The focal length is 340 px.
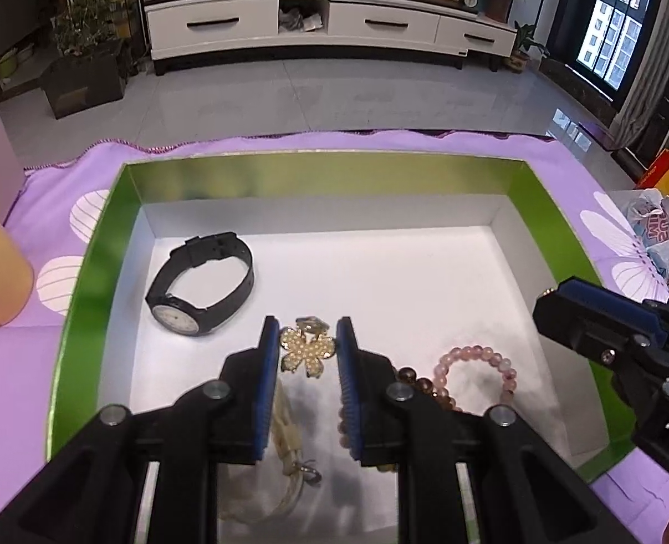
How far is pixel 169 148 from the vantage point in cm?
28.9

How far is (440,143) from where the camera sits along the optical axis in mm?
345

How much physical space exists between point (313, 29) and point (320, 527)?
1778 mm

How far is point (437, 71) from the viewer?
1592mm

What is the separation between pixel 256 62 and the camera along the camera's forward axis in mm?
1401

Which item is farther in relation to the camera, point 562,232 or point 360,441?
point 562,232

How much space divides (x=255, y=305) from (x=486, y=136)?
0.345 meters

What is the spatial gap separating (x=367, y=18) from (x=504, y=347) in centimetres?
166.8

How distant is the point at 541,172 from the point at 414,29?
1.543m

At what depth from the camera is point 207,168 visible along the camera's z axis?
0.606 ft

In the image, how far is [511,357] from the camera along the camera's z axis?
0.206 m

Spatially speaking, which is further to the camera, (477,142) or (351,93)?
(351,93)

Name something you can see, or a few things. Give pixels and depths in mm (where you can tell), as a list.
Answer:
- black wristwatch [200, 286]: 211 mm
- cream bracelet [287, 434]
- pink bead bracelet [476, 369]
- brown bead bracelet [410, 377]
- pearl flower brooch [309, 352]: 129 mm
- white floor [394, 286]: 230 mm

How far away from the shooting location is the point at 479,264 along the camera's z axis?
0.249 metres

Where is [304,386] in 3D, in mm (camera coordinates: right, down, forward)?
(-16, 65, 184)

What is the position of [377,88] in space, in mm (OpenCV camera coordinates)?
(205, -810, 1355)

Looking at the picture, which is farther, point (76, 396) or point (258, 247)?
point (258, 247)

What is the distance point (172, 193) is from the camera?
0.194m
